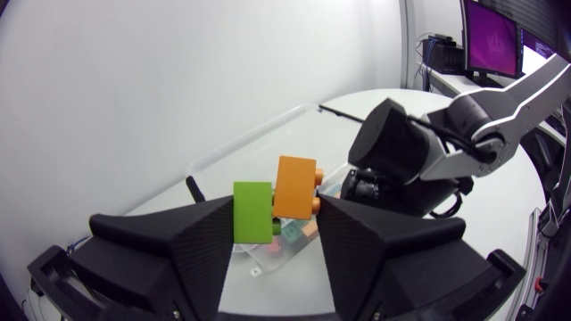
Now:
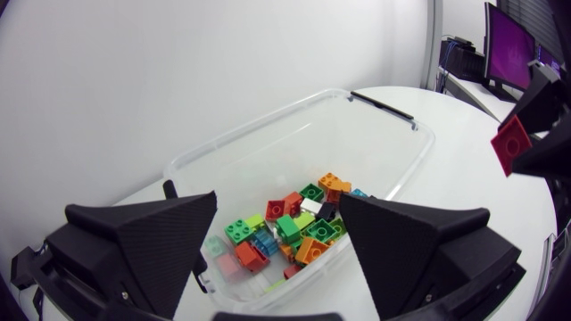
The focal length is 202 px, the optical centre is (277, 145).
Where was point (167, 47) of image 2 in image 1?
[173, 78]
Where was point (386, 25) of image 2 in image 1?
[364, 33]
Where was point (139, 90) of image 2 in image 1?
[153, 115]
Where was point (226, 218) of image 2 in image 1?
hidden
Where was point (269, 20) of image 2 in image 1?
[255, 46]
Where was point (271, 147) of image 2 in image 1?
[261, 152]
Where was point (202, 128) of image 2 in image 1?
[207, 143]
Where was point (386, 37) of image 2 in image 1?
[365, 44]
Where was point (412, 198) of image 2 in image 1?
hidden
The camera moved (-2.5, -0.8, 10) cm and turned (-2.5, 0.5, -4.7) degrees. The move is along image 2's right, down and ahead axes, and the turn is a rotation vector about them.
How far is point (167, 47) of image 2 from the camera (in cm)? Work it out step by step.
In image 1: (173, 78)
Lens distortion: too large to triangulate
Estimated depth ≈ 34.5 cm
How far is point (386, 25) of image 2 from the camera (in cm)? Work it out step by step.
In image 1: (364, 33)
Lens distortion: too large to triangulate
Estimated depth ≈ 70.2 cm
